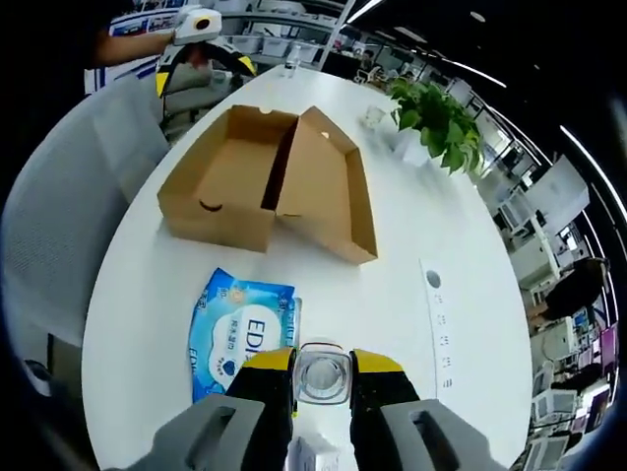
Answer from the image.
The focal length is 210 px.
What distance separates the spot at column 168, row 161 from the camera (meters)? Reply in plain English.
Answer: The z-distance from the camera to the spot at column 168, row 161 is 0.343 m.
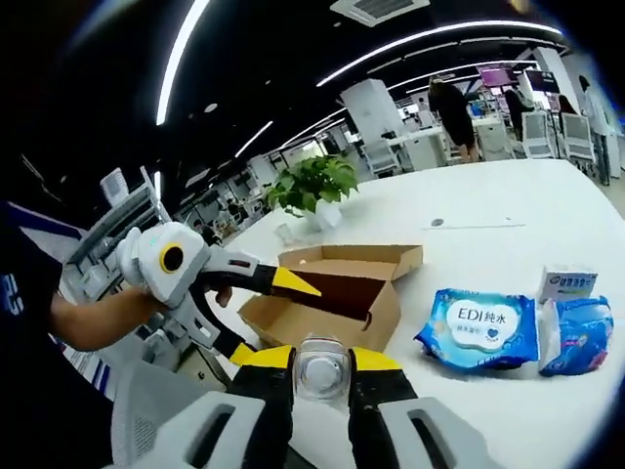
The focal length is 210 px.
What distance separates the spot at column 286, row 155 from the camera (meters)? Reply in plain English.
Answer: The z-distance from the camera to the spot at column 286, row 155 is 5.755 m.
